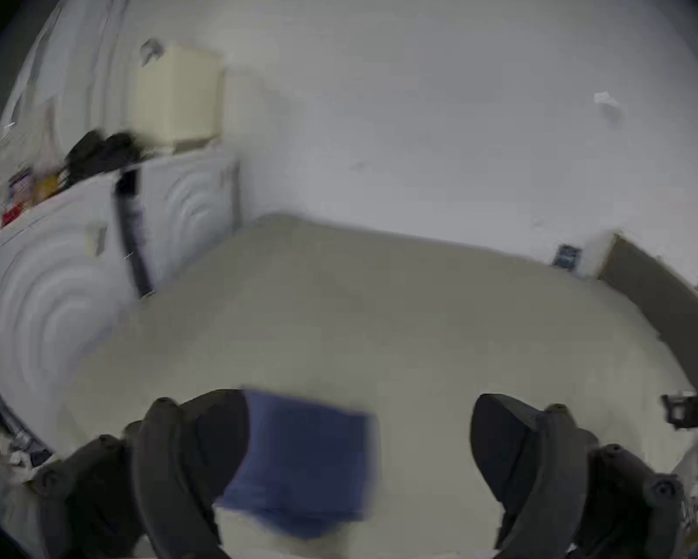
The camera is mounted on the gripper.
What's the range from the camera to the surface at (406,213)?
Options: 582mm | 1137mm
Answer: 1137mm
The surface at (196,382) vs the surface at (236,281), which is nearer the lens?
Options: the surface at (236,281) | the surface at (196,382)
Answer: the surface at (196,382)
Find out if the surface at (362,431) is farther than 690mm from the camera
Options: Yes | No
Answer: No
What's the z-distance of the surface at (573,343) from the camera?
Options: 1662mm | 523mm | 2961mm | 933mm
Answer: 523mm
